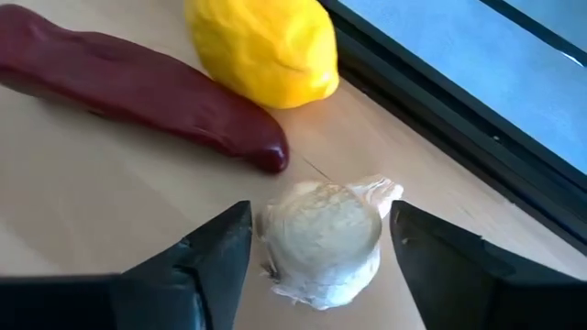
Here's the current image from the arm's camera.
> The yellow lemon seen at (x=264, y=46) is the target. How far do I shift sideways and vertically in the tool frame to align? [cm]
It's 2.0 cm to the left and 5.8 cm up.
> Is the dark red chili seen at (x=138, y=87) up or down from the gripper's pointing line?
The gripper should go up.
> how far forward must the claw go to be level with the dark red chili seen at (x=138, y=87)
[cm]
Approximately 1.8 cm.
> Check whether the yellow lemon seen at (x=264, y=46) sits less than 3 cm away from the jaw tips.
No
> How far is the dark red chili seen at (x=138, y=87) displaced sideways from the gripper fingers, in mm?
Looks like 68 mm to the left.
